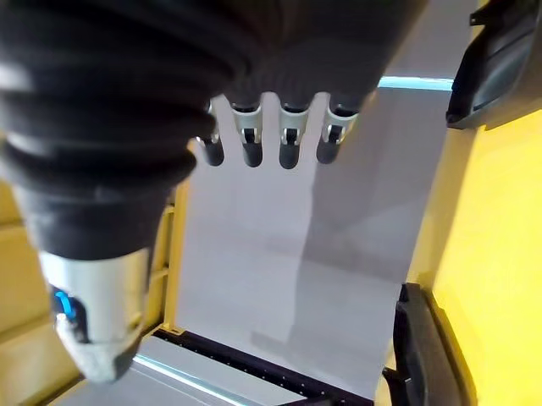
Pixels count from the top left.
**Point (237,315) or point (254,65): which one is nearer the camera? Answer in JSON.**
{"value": "point (254,65)"}

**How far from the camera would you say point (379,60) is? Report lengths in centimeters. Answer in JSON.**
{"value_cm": 8.1}

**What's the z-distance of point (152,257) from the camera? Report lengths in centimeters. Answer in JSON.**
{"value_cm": 7.3}

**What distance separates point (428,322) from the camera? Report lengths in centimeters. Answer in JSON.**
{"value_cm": 30.3}

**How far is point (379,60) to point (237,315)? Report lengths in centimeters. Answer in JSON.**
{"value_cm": 99.8}

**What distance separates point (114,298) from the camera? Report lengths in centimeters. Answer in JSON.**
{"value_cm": 6.6}

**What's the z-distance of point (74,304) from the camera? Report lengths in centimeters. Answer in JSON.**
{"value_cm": 6.6}

